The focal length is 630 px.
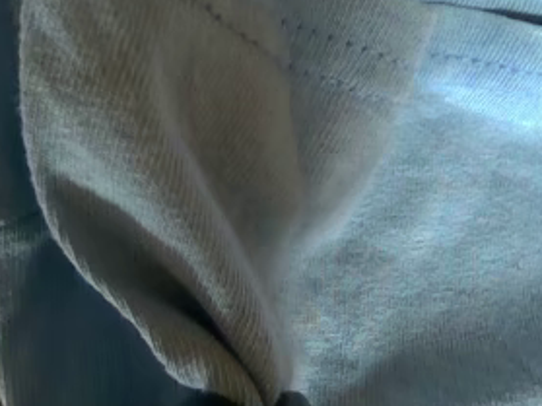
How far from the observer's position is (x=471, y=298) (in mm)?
193

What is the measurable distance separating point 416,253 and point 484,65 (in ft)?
0.191

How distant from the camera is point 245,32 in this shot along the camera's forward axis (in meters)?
0.134

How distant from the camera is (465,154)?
0.558ft

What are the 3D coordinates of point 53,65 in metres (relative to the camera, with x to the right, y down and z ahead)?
(-0.038, -0.024, 0.110)

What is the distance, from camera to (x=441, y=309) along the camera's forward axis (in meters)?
0.193

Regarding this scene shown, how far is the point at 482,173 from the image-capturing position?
0.174 metres

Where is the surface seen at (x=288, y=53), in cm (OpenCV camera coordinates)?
(0.4, -3.4, 14.3)

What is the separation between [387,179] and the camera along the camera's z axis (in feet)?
0.560

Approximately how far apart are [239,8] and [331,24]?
0.022 metres

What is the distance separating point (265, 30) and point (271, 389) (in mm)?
78

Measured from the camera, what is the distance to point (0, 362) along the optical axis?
123 millimetres

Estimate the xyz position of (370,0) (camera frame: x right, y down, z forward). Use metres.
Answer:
(0.022, -0.044, 0.138)

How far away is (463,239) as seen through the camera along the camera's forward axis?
184 mm

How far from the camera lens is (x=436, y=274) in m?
0.188
